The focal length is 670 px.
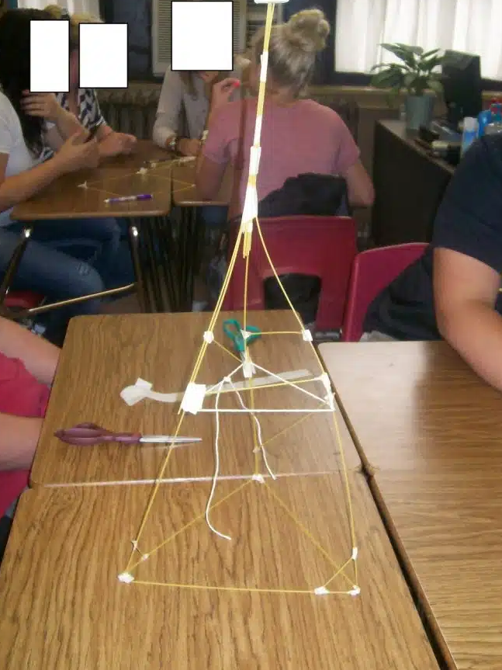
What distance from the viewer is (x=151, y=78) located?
158 inches

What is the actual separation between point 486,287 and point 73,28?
2056 millimetres

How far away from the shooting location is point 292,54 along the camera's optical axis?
2.11 meters

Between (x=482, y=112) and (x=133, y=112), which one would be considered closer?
(x=482, y=112)

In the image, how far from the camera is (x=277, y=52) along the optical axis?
6.96 feet

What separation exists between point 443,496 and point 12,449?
2.19ft

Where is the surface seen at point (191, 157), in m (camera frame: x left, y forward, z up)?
(0.26, 2.92, 0.78)

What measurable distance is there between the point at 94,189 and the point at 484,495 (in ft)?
6.43

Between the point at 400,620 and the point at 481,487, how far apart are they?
246mm

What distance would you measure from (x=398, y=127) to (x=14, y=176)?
2254mm

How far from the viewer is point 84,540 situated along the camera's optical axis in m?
0.77

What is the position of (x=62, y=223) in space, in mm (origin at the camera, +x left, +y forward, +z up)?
(724, 2584, 426)

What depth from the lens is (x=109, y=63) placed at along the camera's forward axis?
9.71ft

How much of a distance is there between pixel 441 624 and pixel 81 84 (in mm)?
2485

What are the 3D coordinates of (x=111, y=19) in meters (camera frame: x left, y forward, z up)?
(0.80, 3.83, 1.81)

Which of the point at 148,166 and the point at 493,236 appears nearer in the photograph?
the point at 493,236

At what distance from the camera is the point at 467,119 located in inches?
111

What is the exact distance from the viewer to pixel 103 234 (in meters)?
2.67

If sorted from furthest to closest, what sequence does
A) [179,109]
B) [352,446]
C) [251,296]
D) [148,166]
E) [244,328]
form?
[179,109]
[148,166]
[251,296]
[244,328]
[352,446]

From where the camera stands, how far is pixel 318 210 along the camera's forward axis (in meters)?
2.07

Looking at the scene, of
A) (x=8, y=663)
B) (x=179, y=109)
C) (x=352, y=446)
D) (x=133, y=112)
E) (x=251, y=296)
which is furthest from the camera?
(x=133, y=112)

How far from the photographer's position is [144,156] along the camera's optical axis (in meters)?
2.96

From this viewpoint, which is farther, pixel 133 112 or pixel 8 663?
pixel 133 112
